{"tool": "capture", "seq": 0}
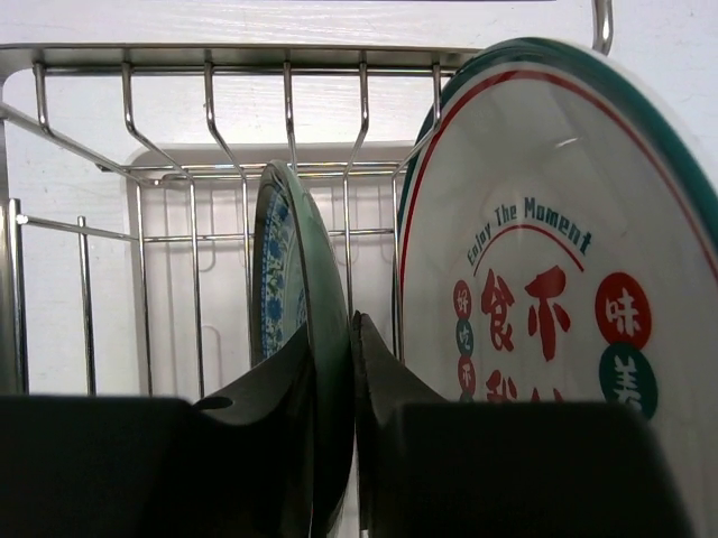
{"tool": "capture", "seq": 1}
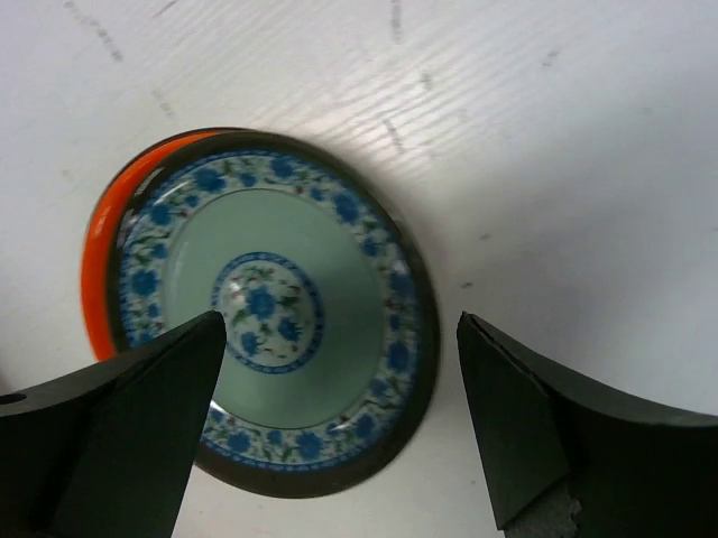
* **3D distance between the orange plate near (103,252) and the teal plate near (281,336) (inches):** 3
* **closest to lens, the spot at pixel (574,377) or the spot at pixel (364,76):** spot at pixel (574,377)
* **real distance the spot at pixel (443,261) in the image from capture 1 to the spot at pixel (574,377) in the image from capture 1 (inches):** 4
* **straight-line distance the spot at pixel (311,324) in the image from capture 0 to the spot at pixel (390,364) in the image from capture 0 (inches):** 1
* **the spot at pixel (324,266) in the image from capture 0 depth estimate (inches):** 5
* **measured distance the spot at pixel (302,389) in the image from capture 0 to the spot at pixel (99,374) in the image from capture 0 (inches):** 9
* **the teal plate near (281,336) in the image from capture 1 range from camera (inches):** 8
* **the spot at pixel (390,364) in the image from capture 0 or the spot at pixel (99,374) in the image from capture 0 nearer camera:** spot at pixel (390,364) in the image from capture 0
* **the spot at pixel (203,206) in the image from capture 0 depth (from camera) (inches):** 10
